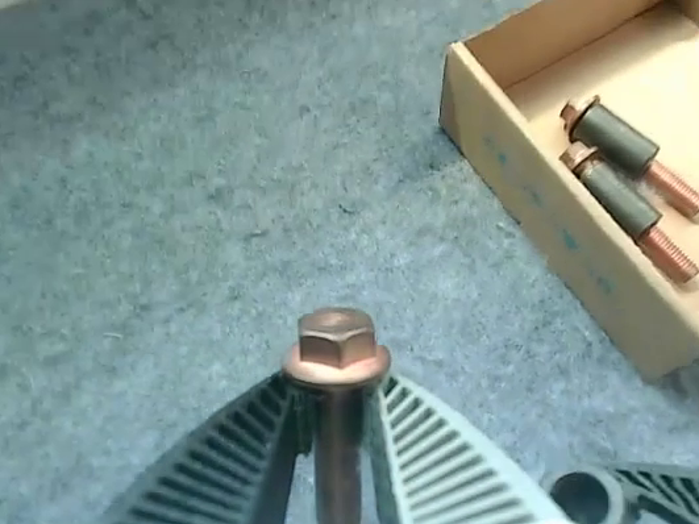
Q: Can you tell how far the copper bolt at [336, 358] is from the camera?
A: roughly 106 mm
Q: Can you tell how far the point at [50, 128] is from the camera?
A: roughly 313 mm
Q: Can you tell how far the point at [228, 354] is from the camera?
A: roughly 255 mm
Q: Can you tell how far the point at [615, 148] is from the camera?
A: roughly 266 mm
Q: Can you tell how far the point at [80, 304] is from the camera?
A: roughly 270 mm
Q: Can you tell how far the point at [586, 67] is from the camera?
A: roughly 300 mm
